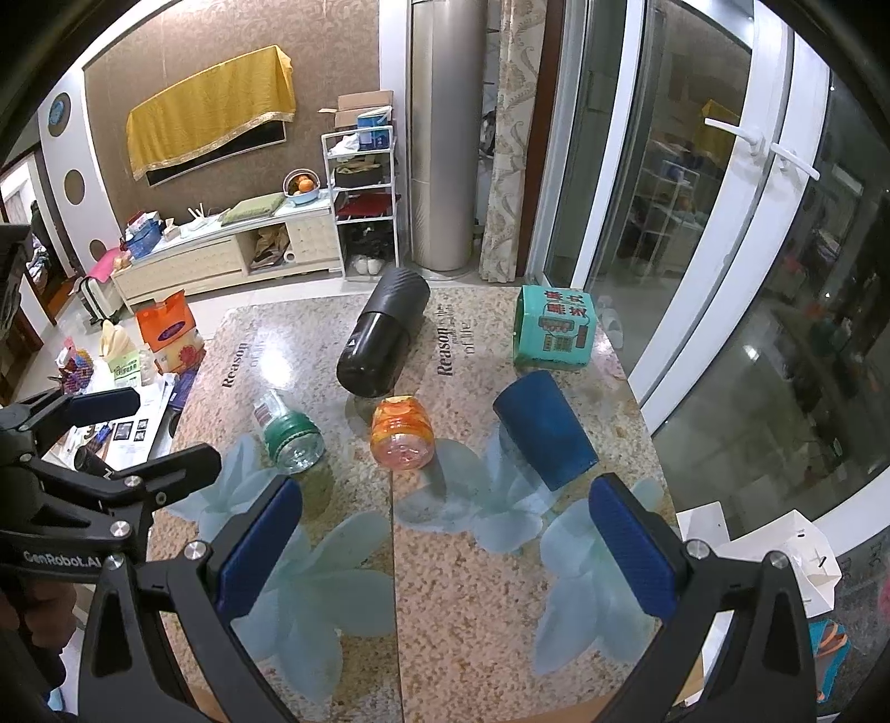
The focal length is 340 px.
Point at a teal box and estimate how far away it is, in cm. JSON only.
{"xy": [554, 325], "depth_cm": 37.6}
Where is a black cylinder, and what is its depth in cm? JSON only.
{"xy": [375, 352], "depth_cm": 37.8}
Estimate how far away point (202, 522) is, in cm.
29.6
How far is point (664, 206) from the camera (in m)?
1.541
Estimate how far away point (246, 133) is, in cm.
127.5
